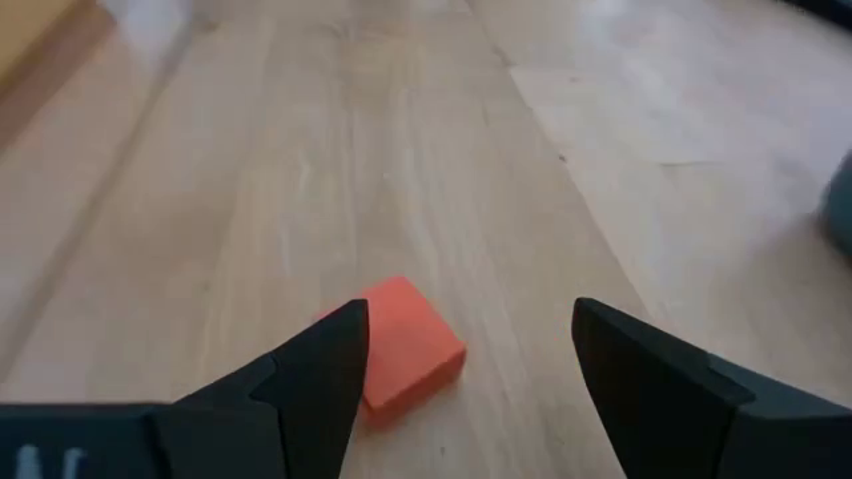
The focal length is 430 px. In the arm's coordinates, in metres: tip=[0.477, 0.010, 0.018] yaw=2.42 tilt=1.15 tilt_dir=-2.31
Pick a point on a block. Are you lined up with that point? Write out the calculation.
Block: pixel (397, 347)
Spot straight below the gripper: (465, 334)
Offset right in the image ~ -0.018 m
Offset up in the image ~ -0.005 m
Image right, in the arm's axes = (cos(yaw), sin(yaw)) = (cos(2.42), sin(2.42)) = (-0.751, 0.661)
Image up, in the arm's axes = (-sin(yaw), cos(yaw)) = (-0.661, -0.751)
Move = offset right * image right + offset up * image up = -0.018 * (-0.751, 0.661) + (-0.005) * (-0.661, -0.751) = (0.017, -0.008) m
New position = tip + move = (0.477, 0.010) + (0.017, -0.008) = (0.494, 0.002) m
Distance to move = sqrt(0.017**2 + (-0.008)**2) = 0.019 m
Lined up (within 0.02 m)? 0.019 < 0.02, so yes
